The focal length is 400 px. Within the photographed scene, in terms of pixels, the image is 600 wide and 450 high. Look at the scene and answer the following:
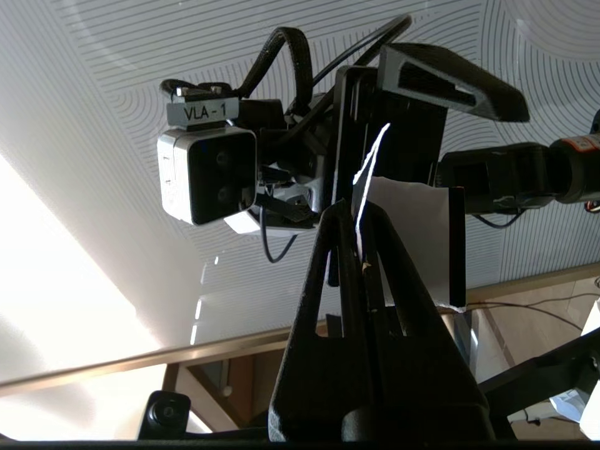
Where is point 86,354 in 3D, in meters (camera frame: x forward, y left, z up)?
(1.173, 0.607, -0.370)

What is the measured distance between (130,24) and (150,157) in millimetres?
238

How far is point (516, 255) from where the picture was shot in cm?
101.7

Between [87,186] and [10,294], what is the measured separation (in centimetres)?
40.4

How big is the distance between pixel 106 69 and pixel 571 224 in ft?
3.55

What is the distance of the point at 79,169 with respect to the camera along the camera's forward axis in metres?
0.85

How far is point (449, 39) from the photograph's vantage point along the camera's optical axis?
0.71 metres

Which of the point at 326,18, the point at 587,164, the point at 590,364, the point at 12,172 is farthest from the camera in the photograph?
the point at 12,172

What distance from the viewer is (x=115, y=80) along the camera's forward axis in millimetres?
747

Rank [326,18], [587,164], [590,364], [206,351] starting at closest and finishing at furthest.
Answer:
[590,364]
[587,164]
[326,18]
[206,351]

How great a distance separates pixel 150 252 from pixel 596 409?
923 millimetres

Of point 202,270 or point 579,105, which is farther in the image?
point 202,270

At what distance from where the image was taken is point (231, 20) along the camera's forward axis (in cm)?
68.7

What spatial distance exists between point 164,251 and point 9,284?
39.7 cm

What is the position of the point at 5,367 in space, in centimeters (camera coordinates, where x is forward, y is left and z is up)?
(119.3, 84.4, -41.1)

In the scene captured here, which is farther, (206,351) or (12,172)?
(206,351)

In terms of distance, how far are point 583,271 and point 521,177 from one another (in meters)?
0.80

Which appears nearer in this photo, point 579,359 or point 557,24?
point 579,359

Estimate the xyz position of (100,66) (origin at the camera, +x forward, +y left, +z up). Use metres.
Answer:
(0.731, 0.352, 0.280)

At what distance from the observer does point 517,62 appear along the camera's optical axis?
0.75 metres

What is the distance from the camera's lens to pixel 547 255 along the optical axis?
1023 millimetres

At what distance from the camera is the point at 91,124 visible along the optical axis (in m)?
0.80

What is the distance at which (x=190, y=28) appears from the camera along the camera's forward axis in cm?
69.7
